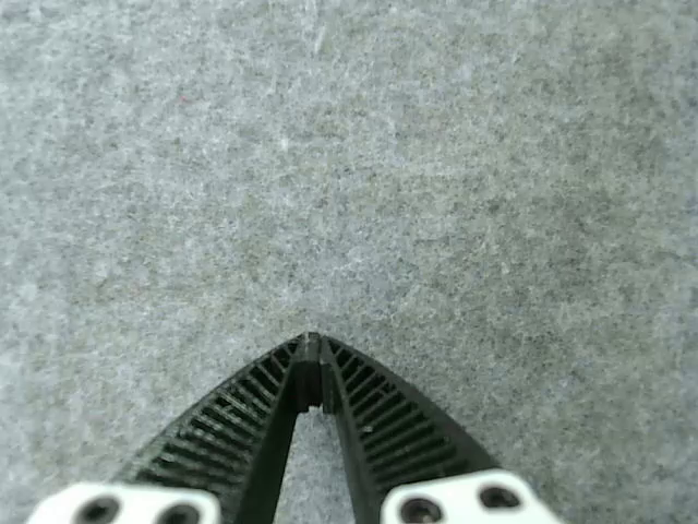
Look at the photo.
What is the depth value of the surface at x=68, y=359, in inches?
5 inches
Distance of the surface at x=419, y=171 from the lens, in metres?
0.14 metres
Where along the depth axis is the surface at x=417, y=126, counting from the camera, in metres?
0.14 metres
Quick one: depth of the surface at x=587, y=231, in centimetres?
13 centimetres
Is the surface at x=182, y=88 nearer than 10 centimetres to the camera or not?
No
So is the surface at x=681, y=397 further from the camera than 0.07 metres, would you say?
Yes
